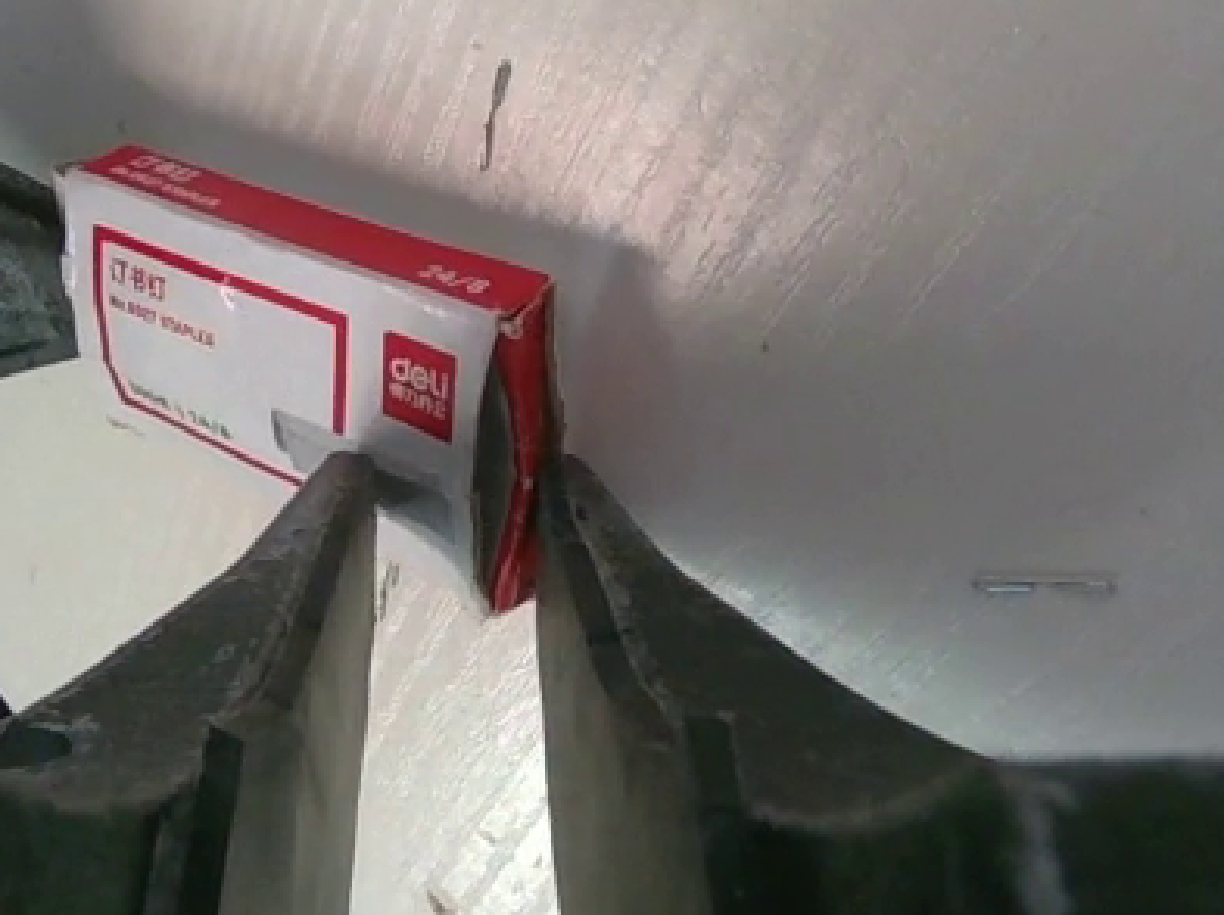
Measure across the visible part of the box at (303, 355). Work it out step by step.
True span: about 3.2 cm
Endpoints: (268, 471), (347, 216)
Span in the image = sqrt((347 - 268)^2 + (471 - 216)^2) = 267 px
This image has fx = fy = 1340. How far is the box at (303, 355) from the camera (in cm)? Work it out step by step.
Distance = focal length * true span / span in the image = 1340 * 3.2 / 267 = 16.1 cm
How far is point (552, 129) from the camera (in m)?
0.138
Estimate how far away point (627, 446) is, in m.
0.144
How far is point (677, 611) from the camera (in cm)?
9.7
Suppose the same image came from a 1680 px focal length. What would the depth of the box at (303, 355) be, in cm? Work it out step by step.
Distance = focal length * true span / span in the image = 1680 * 3.2 / 267 = 20.1 cm
